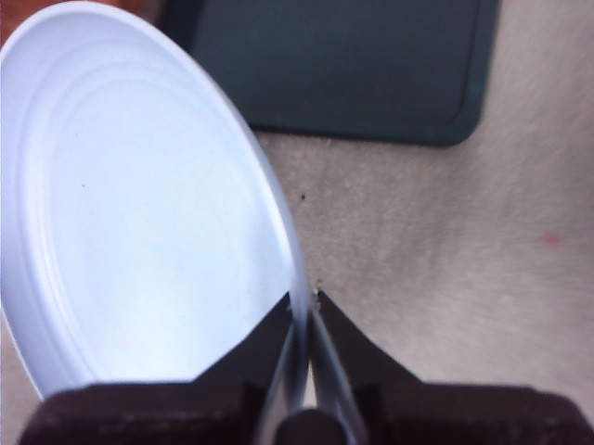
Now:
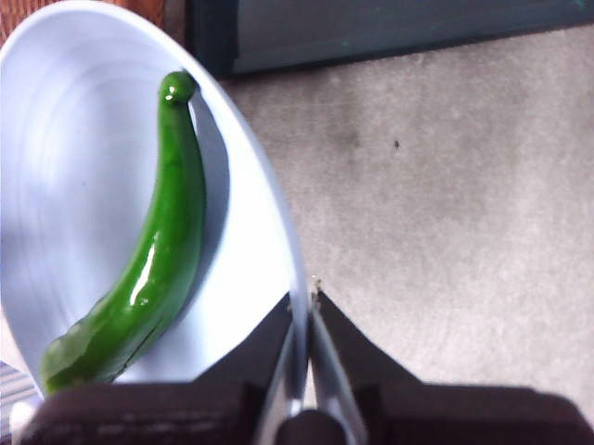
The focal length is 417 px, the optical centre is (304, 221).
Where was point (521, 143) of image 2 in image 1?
[385, 211]
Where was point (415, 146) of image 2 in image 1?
[316, 200]
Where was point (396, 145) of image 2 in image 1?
[303, 197]
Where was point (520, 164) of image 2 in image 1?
[383, 225]
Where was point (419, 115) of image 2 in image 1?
[322, 179]
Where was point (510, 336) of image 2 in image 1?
hidden
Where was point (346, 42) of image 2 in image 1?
[278, 117]
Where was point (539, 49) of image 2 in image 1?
[403, 154]
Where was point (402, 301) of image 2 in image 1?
hidden
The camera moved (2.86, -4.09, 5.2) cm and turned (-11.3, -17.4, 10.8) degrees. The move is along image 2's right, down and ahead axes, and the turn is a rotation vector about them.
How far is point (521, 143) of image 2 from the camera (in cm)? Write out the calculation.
Same point in image 1: (385, 211)
Lens distortion: small
Corrected for the turn = (385, 211) rotated by (11.3, 17.4, -10.8) degrees = (521, 90)
Parallax in y = 90 − 143 = -53 px
Pixels from centre = 90 − 221 = -131 px
Depth = (focal length × move down − pixels from centre × move ahead) / parallax = (417 × (-4.09) − (-131) × 5.2) / (-53) = (-1705.53 − (-681.2)) / (-53) = -1024.33 / (-53) = 19.3 cm
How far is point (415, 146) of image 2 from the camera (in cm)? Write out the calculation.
Same point in image 1: (316, 200)
Lens distortion: small
Corrected for the turn = (316, 200) rotated by (11.3, 17.4, -10.8) degrees = (437, 97)
Parallax in y = 97 − 146 = -49 px
Pixels from centre = 97 − 221 = -124 px
Depth = (focal length × move down − pixels from centre × move ahead) / parallax = (417 × (-4.09) − (-124) × 5.2) / (-49) = (-1705.53 − (-644.8)) / (-49) = -1060.73 / (-49) = 21.6 cm
